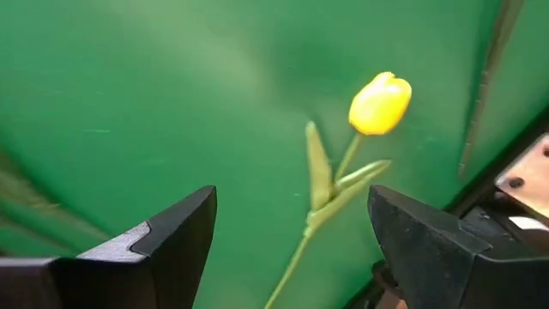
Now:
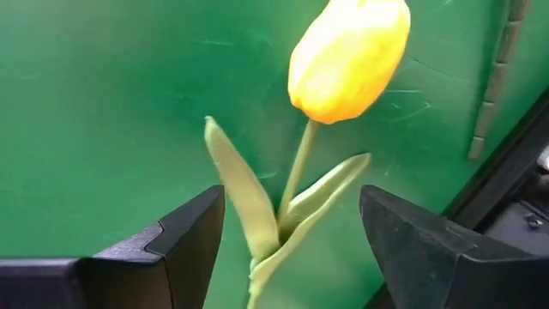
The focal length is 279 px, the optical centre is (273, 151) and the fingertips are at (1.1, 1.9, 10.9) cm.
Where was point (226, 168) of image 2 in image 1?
[314, 148]
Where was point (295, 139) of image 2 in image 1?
[349, 142]
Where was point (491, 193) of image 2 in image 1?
[469, 201]
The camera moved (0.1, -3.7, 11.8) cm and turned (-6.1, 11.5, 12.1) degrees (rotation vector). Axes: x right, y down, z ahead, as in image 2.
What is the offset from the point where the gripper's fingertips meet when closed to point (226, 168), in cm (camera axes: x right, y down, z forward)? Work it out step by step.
Match in image 1: (314, 148)
Lens distortion: small
Corrected for the turn = (314, 148) rotated by (6.1, -11.5, -12.1) degrees = (253, 116)
Parallax in y = 116 - 168 = -52 px
Pixels from centre = 116 - 151 = -35 px
Depth = (focal length · move down - pixels from centre · move ahead) / parallax = (279 · (-3.7) - (-35) · 11.8) / (-52) = (-1032.3 - (-413)) / (-52) = -619.3 / (-52) = 11.9 cm
Right of the camera = (x - centre x) · depth / focal length = (226 - 273) · 11.9 / 279 = -2.0 cm
Down from the camera = (y - centre y) · depth / focal length = (168 - 151) · 11.9 / 279 = 0.7 cm
From the fingertips = (right, down, depth) - fingertips = (-2.0, 0.7, 11.9) - (1.1, 1.9, 10.9) = (-3.1, -1.2, 1.0) cm
If I closed now, would that point be between the fingertips? maybe
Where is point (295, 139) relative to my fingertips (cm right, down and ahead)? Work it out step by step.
Match in image 1: (349, 142)
Lens distortion: small
Corrected for the turn = (349, 142) rotated by (6.1, -11.5, -12.1) degrees = (286, 103)
Parallax in y = 103 - 139 = -36 px
Pixels from centre = 103 - 151 = -48 px
Depth = (focal length · move down - pixels from centre · move ahead) / parallax = (279 · (-3.7) - (-48) · 11.8) / (-36) = (-1032.3 - (-566.4)) / (-36) = -465.9 / (-36) = 12.9 cm
Right of the camera = (x - centre x) · depth / focal length = (295 - 273) · 12.9 / 279 = 1.0 cm
Down from the camera = (y - centre y) · depth / focal length = (139 - 151) · 12.9 / 279 = -0.6 cm
From the fingertips = (right, down, depth) - fingertips = (1.0, -0.6, 12.9) - (1.1, 1.9, 10.9) = (-0.1, -2.5, 2.0) cm
If I closed now, would that point be between the fingertips? no
